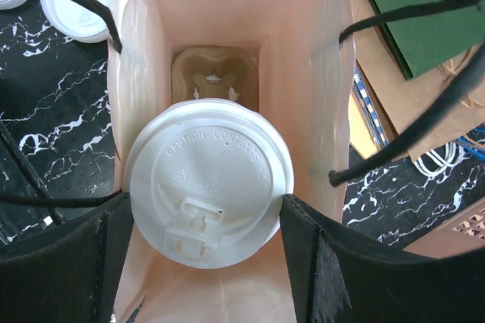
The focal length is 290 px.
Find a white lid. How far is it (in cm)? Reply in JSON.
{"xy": [207, 177], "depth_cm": 13.9}
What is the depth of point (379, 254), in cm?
7.0
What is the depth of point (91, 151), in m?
0.39
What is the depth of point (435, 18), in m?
0.40
